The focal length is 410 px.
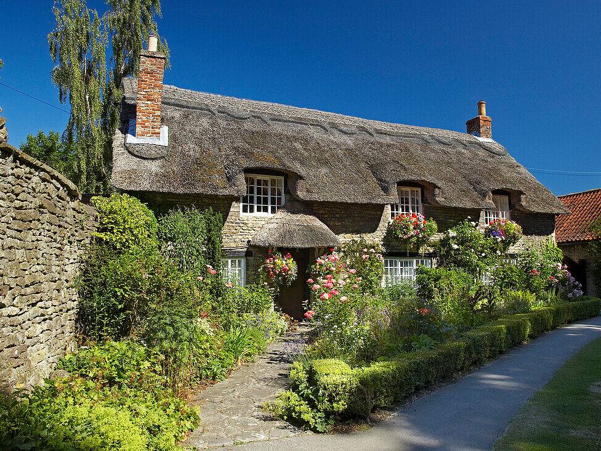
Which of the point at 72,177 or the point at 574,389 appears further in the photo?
the point at 72,177

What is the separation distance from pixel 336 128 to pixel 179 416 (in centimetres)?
1121

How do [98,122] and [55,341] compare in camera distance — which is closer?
[55,341]

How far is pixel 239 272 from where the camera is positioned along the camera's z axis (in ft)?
32.9

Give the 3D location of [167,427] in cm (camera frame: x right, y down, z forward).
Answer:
(-125, 189, 391)

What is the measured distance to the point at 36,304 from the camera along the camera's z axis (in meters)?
4.55

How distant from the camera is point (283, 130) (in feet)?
40.9

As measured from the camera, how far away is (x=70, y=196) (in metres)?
5.79

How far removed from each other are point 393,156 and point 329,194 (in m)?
3.40

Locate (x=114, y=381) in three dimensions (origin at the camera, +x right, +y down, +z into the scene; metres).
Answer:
(-2.17, 1.82, 4.88)

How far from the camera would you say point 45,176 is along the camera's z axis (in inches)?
187

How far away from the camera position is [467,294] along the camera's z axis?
10.00 metres

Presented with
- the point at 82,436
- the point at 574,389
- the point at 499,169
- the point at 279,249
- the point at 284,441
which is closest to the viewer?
the point at 82,436

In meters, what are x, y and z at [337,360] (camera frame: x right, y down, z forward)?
(0.47, 1.71, 5.25)

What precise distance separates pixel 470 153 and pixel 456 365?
35.5ft

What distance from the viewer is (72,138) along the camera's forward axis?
598 inches

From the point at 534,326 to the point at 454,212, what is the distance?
4.59 metres

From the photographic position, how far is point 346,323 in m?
6.10

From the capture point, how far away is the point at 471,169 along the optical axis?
1379cm

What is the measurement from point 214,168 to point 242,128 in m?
2.54

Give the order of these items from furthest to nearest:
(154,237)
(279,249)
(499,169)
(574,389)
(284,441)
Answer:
(499,169), (279,249), (154,237), (574,389), (284,441)

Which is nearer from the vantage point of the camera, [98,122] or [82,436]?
[82,436]

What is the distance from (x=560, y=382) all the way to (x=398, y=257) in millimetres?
6621
